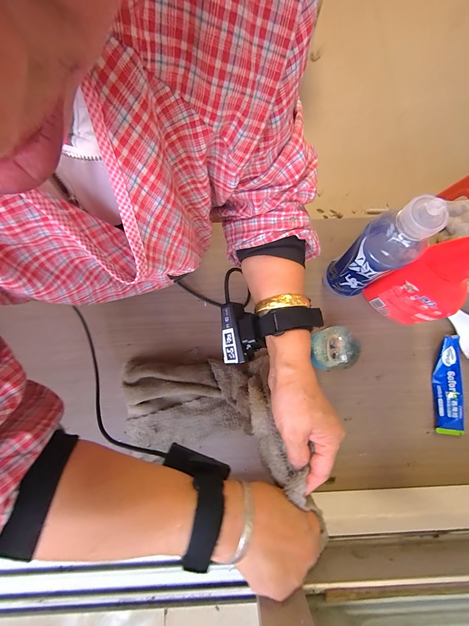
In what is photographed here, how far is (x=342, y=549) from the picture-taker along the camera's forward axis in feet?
1.05

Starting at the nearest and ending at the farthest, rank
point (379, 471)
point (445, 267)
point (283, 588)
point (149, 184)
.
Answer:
1. point (149, 184)
2. point (283, 588)
3. point (445, 267)
4. point (379, 471)

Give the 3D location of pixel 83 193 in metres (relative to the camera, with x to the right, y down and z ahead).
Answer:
(-0.119, -0.094, 0.215)

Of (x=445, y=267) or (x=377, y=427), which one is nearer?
(x=445, y=267)

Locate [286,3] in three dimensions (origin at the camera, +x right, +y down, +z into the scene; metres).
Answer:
(0.027, -0.161, 0.141)

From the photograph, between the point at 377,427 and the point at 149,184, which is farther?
the point at 377,427

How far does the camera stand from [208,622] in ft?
1.07

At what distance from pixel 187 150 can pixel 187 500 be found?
0.27 meters

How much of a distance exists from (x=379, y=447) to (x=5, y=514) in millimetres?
455

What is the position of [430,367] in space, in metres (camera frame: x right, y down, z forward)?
(0.323, 0.090, 0.448)

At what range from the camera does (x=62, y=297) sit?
24.6cm

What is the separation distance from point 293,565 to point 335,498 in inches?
7.54

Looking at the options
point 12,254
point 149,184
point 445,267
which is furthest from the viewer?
point 445,267

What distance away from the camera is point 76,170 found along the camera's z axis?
195 mm

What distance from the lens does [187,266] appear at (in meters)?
0.24

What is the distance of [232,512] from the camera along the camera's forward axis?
23.2 centimetres

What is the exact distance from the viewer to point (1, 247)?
0.19 m

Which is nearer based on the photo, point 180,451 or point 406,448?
point 180,451

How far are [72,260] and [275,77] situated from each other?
20.9 cm

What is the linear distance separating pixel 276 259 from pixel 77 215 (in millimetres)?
183

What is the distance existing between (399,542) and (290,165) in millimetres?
441

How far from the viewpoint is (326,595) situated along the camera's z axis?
271 mm

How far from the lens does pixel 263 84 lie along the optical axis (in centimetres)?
16.3
